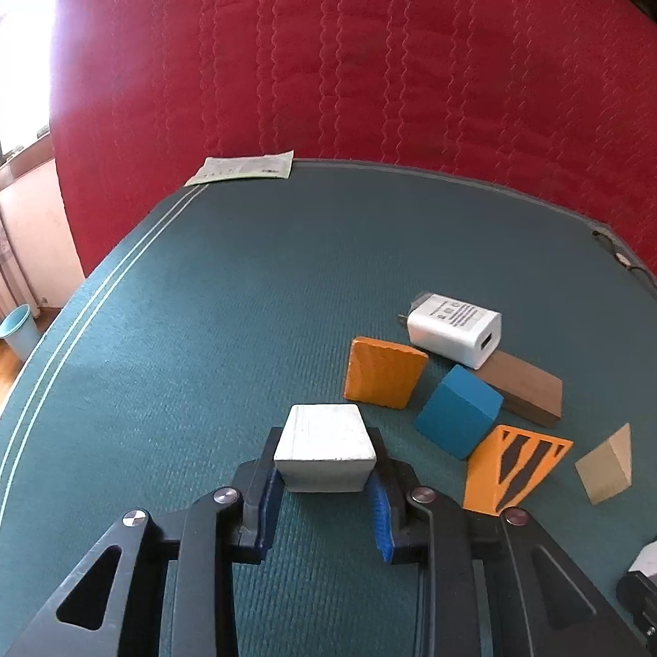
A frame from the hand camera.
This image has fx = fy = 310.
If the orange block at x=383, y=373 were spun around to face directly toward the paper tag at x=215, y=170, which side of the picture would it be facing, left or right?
left
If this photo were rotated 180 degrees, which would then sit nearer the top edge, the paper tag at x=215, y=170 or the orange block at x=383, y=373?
the orange block
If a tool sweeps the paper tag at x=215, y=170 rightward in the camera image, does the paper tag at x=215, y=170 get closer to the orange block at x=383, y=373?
yes
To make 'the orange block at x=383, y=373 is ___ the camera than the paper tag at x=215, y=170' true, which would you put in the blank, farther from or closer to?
closer to
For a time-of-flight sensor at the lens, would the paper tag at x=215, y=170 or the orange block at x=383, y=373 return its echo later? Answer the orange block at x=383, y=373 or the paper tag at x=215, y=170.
the paper tag
